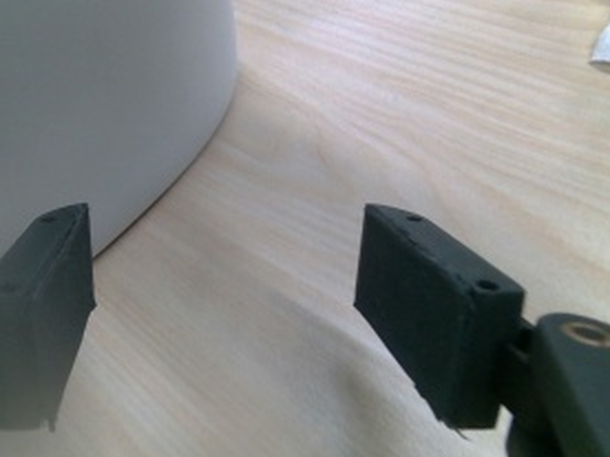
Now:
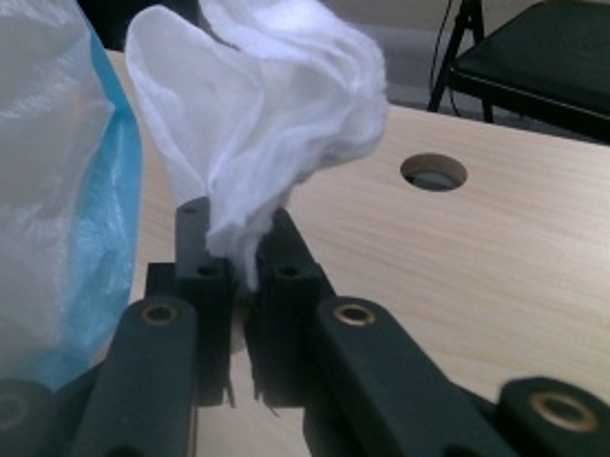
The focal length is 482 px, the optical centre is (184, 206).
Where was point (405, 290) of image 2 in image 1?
out of view
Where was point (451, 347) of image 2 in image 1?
out of view
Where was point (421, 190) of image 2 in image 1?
out of view
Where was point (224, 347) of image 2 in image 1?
on the gripper
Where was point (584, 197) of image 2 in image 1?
out of view
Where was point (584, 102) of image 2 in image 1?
out of view
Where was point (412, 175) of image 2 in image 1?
out of view
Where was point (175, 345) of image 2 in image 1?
on the gripper
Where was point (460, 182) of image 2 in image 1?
out of view
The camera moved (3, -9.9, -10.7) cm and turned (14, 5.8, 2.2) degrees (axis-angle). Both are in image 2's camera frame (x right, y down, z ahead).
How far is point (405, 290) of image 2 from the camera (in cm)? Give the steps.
In image 1: out of view, so can't triangulate
Depth: about 31.5 cm
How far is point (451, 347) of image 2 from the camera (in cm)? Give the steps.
In image 1: out of view, so can't triangulate
Depth: about 28.1 cm
